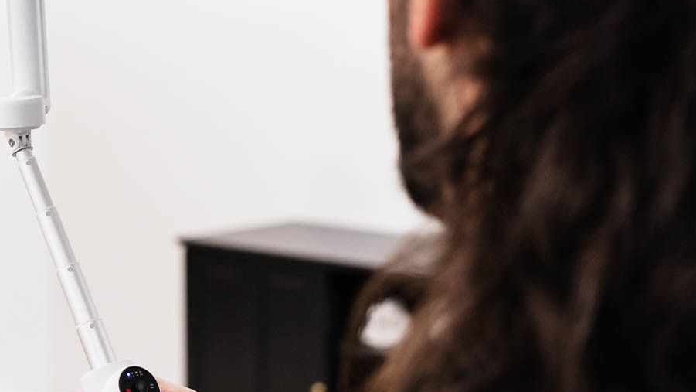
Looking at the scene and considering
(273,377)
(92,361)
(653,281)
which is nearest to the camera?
(653,281)

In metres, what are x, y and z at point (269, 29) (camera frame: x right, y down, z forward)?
(-0.20, -0.43, 3.85)

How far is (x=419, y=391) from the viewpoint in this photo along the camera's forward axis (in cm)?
66

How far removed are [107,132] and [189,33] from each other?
46 cm

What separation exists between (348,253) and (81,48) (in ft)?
4.61

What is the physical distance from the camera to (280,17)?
151 inches

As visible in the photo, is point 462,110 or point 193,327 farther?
point 193,327

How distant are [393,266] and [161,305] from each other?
11.7 feet

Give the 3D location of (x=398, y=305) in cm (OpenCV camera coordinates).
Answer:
(11, 23, 320)

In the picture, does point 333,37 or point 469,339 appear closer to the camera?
point 469,339

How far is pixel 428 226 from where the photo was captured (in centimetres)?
74

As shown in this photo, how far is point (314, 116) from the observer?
378 cm

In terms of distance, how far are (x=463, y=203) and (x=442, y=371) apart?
78 mm

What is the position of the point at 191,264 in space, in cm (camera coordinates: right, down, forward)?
(-38, 16, 359)

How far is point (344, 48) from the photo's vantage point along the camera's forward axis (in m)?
3.69

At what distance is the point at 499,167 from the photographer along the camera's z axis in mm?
659

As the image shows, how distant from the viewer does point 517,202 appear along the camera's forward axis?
0.65m

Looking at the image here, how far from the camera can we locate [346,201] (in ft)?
12.3

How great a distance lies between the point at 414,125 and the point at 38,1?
47 centimetres

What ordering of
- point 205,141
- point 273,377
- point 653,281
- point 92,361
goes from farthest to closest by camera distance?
point 205,141 → point 273,377 → point 92,361 → point 653,281

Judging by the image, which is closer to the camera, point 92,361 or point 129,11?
point 92,361

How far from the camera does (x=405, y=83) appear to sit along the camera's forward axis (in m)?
0.74

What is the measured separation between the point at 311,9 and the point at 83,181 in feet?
3.46
